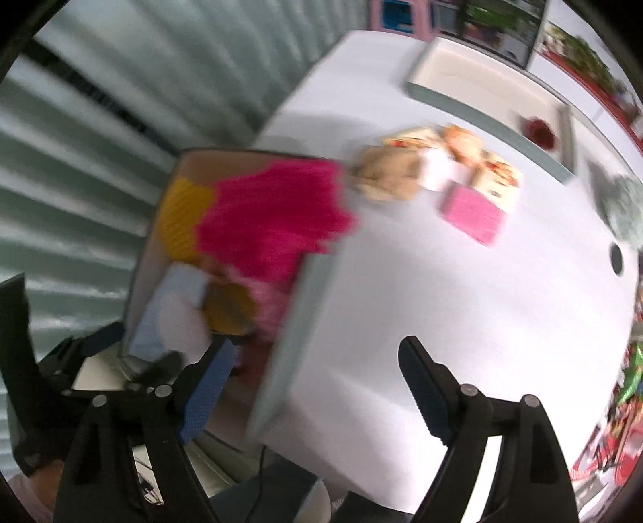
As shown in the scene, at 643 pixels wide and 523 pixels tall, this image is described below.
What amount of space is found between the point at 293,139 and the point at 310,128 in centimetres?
3.2

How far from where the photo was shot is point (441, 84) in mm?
295

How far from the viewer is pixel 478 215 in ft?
0.832

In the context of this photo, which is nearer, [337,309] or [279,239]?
[279,239]

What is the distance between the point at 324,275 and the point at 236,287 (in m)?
0.094

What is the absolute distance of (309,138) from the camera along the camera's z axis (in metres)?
0.332

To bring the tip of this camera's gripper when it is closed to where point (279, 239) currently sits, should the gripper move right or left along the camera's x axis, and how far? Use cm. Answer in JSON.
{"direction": "left", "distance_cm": 2.8}

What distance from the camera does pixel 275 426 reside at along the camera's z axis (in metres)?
0.282

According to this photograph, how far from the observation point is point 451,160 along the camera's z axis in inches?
10.45

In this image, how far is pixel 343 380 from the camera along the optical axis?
275mm

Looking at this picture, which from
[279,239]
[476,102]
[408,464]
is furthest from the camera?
[476,102]

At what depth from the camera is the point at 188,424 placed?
64mm

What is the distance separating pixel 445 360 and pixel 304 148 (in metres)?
0.338

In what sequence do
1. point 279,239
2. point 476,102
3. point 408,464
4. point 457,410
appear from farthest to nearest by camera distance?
point 476,102, point 408,464, point 279,239, point 457,410

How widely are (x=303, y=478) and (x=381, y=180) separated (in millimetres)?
522

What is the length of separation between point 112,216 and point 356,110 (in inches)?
25.32

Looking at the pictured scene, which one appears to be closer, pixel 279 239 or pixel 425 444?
pixel 279 239

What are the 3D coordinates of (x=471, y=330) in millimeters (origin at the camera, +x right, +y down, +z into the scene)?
(183, 66, 249)

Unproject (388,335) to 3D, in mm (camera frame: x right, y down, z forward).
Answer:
(82, 70, 272)

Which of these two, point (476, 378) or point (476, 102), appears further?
point (476, 102)

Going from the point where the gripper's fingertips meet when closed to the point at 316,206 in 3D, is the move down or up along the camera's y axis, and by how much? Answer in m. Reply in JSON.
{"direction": "up", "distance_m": 0.086}

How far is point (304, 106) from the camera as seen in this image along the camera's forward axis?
0.344 meters

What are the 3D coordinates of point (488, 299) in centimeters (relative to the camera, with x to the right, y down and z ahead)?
(20.8, 3.0, 24.9)

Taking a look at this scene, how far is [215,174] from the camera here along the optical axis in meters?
0.279

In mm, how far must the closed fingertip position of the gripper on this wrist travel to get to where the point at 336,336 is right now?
161

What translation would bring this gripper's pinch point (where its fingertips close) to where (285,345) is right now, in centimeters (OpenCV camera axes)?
(-2.8, 2.4, 7.8)

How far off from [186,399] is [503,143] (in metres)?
0.455
